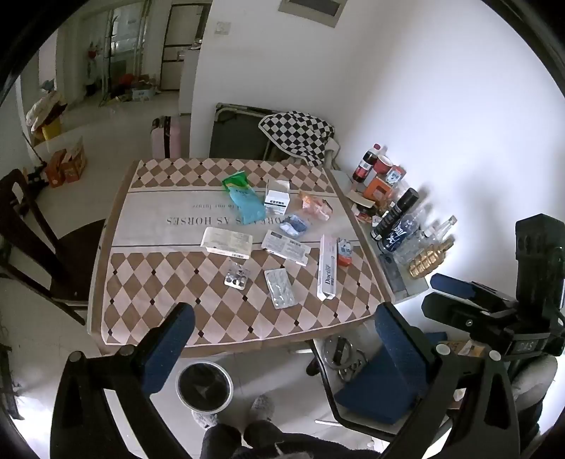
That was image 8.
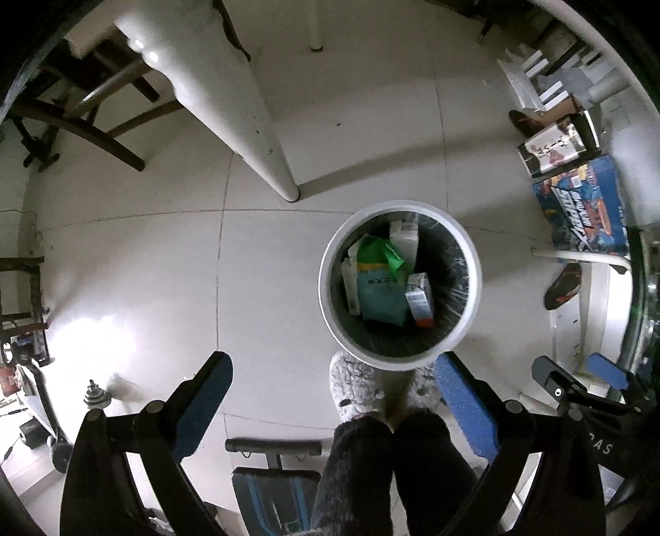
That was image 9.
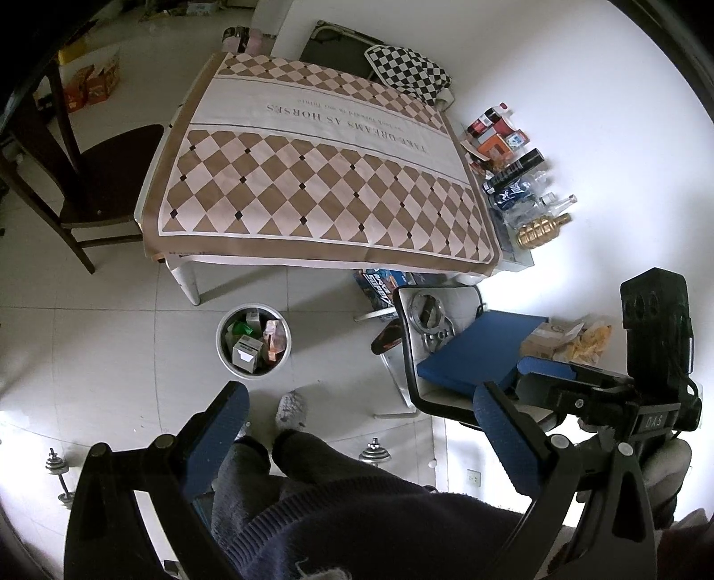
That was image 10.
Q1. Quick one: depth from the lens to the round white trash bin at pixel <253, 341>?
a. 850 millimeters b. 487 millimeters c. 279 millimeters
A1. a

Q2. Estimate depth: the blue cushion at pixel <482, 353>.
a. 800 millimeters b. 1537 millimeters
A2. a

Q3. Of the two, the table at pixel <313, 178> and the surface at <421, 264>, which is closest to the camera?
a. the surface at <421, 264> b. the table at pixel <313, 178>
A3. b

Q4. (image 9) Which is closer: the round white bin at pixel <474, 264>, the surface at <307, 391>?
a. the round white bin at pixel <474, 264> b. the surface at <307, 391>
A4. a

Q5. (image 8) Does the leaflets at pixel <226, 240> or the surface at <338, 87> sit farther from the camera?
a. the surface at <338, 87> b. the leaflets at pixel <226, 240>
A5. a

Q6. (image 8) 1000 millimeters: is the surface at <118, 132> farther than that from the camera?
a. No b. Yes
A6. b

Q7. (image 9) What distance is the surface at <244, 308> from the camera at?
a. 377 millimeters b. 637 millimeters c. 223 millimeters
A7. b

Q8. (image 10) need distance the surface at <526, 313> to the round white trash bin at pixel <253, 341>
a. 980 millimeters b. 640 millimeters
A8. a

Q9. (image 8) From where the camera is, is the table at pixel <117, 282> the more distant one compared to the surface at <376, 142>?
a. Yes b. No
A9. b

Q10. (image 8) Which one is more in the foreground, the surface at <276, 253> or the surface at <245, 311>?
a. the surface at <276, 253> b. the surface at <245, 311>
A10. b

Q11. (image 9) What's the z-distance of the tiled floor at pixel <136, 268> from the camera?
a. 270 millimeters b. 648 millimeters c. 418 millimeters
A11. b

